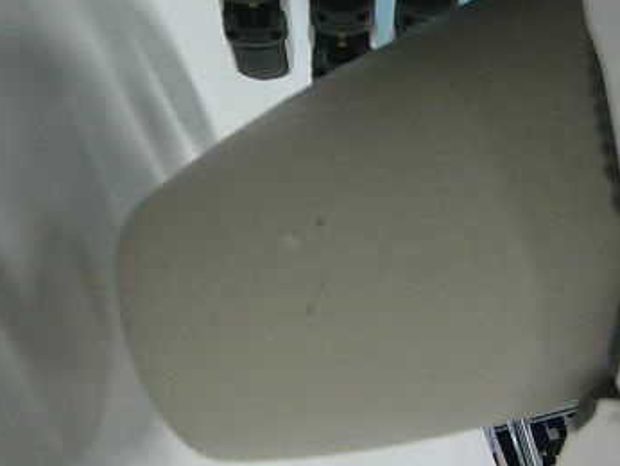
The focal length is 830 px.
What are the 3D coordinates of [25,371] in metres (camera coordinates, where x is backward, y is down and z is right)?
(-0.145, 0.023, -0.048)

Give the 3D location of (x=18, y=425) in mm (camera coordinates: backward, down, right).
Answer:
(-140, 31, -47)

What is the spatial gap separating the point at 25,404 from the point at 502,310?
83mm

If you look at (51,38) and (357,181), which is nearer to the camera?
(357,181)

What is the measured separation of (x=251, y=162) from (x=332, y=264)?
21 mm

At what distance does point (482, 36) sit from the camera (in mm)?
107

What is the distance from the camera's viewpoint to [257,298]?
0.401 feet

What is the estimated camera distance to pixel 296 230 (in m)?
0.117

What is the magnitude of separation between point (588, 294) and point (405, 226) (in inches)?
0.95

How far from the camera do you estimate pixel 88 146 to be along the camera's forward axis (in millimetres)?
188

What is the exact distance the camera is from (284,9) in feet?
0.552

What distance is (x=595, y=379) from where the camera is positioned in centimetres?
10.8

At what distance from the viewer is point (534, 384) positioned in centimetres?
11.0

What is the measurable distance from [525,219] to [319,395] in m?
0.042

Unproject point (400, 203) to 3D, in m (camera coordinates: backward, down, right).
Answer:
(-0.109, -0.004, 0.012)

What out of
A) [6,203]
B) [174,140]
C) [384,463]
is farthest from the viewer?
[384,463]

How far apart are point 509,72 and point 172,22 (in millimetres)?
182

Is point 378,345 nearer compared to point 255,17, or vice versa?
point 378,345

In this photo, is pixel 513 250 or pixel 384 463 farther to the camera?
pixel 384 463

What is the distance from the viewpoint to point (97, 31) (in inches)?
8.20

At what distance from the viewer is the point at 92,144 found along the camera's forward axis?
0.190m

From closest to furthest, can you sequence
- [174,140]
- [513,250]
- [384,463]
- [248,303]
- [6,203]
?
[513,250] < [248,303] < [6,203] < [174,140] < [384,463]
